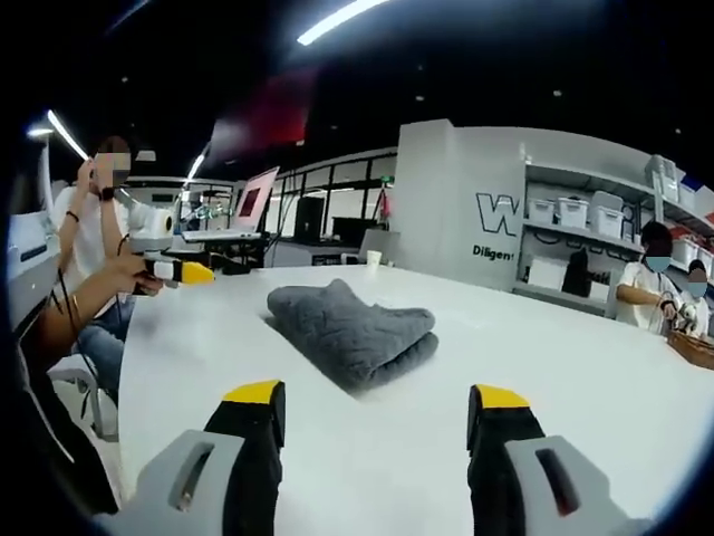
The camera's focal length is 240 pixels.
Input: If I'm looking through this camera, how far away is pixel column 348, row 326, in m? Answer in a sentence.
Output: In camera coordinates, pixel column 348, row 326 has a depth of 0.27 m.
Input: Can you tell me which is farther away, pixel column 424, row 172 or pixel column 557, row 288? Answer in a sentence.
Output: Looking at pixel column 424, row 172 and pixel column 557, row 288, the one further back is pixel column 424, row 172.
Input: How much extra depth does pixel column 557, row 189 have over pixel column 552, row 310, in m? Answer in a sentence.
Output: Along the optical axis, pixel column 557, row 189 is offset behind pixel column 552, row 310 by 1.10 m.
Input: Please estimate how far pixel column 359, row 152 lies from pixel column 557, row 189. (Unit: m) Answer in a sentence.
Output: Pixel column 359, row 152 and pixel column 557, row 189 are 3.55 m apart.
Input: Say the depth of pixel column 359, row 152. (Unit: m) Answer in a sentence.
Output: The camera is separated from pixel column 359, row 152 by 4.15 m.
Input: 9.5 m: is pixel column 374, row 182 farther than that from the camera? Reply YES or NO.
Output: NO
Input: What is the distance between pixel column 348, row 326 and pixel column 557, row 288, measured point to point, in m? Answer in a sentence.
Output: The distance of pixel column 348, row 326 from pixel column 557, row 288 is about 2.27 m.
